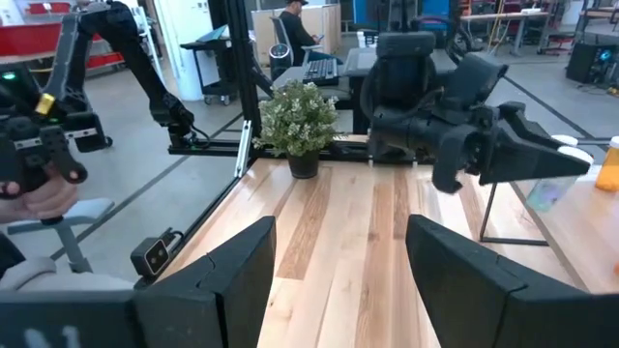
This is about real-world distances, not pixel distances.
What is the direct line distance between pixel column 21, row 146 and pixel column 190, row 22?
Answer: around 4504 millimeters
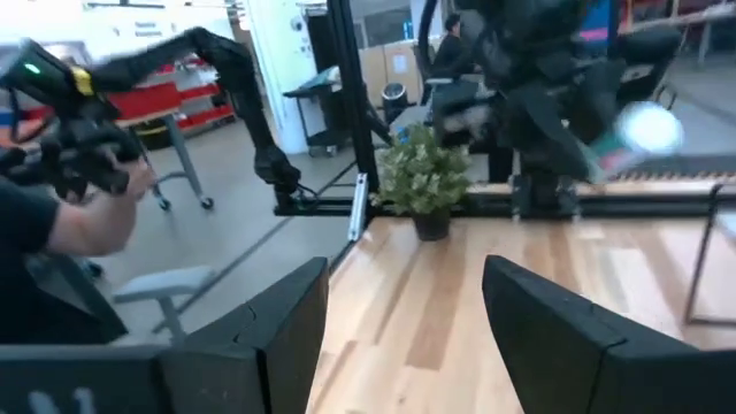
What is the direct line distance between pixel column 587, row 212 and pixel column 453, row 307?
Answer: around 367 millimeters
